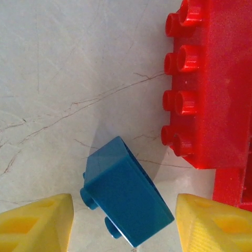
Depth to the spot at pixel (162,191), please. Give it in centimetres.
roughly 10.9 centimetres
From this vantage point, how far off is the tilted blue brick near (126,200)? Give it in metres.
roughly 0.072 metres
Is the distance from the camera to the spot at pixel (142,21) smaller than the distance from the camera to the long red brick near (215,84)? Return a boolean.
false
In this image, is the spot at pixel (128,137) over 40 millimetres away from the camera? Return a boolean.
true
